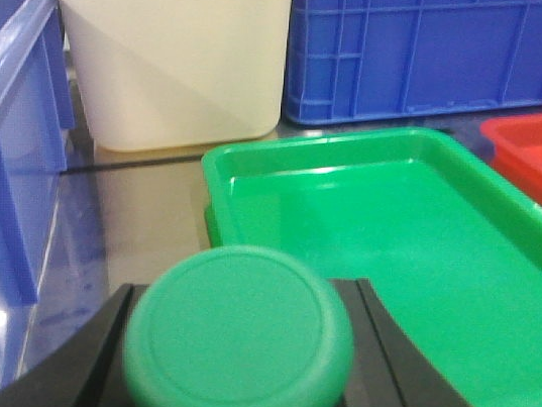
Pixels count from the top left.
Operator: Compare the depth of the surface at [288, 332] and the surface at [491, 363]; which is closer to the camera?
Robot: The surface at [288, 332].
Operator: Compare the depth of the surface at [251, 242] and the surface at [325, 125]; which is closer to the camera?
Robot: The surface at [251, 242].
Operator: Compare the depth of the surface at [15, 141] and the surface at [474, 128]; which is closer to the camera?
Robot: The surface at [15, 141].
